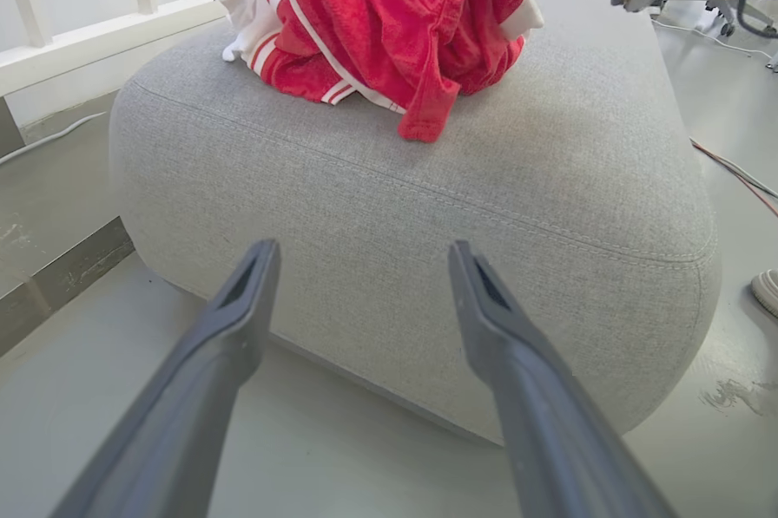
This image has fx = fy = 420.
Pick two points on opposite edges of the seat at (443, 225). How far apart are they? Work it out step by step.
True size ≈ 52.5 cm
Edges: (147, 265), (707, 191)
Size in pixels = √((707 - 147)² + (265 - 191)²) = 565 px
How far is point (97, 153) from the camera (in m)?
0.711
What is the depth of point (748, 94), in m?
1.568
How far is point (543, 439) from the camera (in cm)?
6.4
